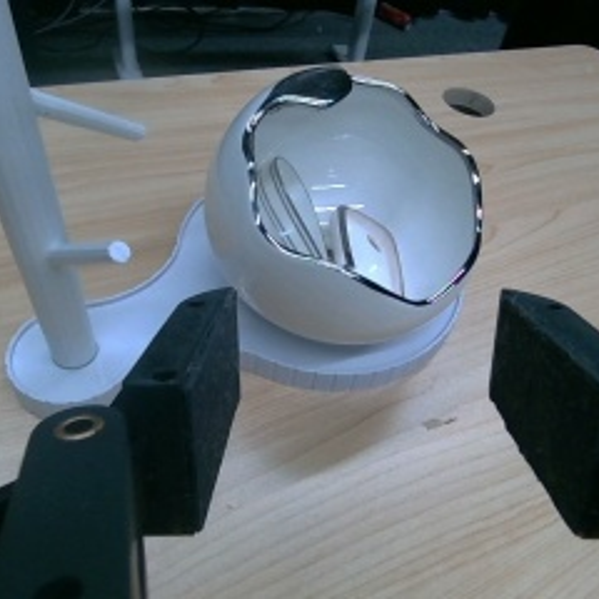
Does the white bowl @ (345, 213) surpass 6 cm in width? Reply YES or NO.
YES
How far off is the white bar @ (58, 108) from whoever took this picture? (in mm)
175 mm
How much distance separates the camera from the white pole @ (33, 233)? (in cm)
18.7 cm
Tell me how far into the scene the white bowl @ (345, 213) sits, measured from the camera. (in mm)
299 mm
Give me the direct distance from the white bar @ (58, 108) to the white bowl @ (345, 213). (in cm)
16.0 cm
